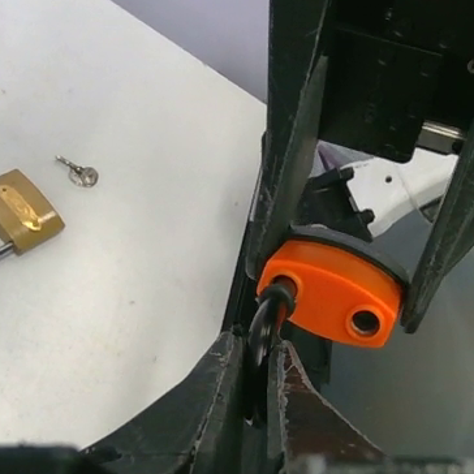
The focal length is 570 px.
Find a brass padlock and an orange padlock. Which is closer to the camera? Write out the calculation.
Brass padlock: pixel (13, 206), depth ~ 48.0 cm
Orange padlock: pixel (350, 283), depth ~ 16.4 cm
Compare the depths: 16.4 < 48.0
Closer: orange padlock
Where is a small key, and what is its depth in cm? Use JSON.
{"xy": [82, 173], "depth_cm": 55.1}
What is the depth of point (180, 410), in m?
0.09
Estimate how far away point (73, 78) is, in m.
0.60
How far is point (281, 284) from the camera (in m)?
0.17
